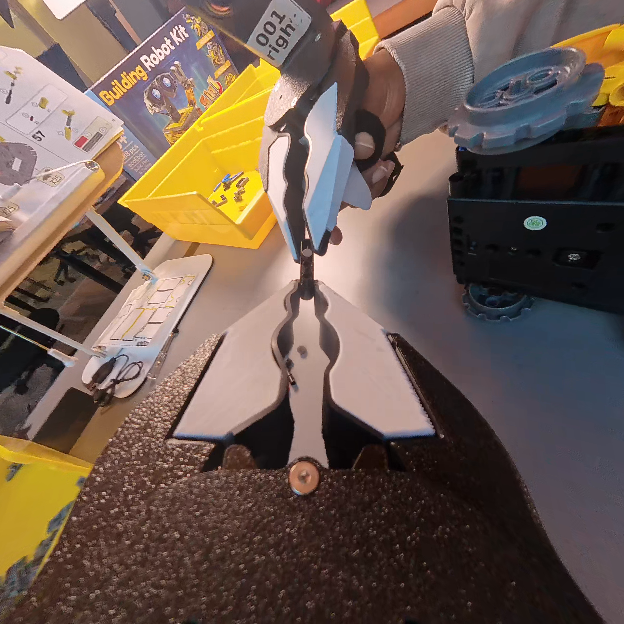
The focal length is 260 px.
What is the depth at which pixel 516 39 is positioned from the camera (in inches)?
7.02

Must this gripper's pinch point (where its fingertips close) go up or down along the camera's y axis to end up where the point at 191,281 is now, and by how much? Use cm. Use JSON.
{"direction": "up", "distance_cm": 3.1}

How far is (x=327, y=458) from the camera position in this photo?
0.576 ft

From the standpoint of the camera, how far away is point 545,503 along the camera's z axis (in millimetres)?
122

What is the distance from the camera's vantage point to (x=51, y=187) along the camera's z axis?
0.903ft

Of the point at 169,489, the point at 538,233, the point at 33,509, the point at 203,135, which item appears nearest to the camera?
the point at 169,489

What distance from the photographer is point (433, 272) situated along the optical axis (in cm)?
21.4

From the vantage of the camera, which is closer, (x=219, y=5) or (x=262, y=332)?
(x=262, y=332)

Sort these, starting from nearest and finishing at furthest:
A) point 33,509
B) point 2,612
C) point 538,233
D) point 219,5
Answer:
point 538,233 → point 219,5 → point 2,612 → point 33,509

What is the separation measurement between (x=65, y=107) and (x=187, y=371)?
0.409m

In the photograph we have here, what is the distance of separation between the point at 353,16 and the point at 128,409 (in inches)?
26.05

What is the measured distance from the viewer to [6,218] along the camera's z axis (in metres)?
0.232

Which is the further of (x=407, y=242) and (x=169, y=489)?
(x=407, y=242)

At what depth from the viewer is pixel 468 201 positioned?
0.115 meters

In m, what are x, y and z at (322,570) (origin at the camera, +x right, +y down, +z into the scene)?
(0.002, 0.040, 0.041)

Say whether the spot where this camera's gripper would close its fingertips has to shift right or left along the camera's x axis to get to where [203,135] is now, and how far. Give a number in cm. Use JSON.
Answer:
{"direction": "left", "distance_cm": 21.0}

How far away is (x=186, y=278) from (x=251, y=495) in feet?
1.309

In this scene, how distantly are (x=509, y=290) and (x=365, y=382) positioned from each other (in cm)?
12.5

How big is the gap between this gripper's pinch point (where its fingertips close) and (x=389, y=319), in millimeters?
87

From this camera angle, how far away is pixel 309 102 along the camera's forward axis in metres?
0.177

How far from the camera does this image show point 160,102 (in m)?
0.492

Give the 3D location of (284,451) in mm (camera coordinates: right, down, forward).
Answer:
(-20, 102, 191)

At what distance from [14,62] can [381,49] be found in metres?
0.381

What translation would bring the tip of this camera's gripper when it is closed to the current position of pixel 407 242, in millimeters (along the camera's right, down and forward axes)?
(88, -50, 90)

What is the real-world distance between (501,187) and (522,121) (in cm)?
3.7

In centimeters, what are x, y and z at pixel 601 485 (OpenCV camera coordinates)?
(12.9, 7.7, 11.7)

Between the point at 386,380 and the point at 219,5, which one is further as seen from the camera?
the point at 219,5
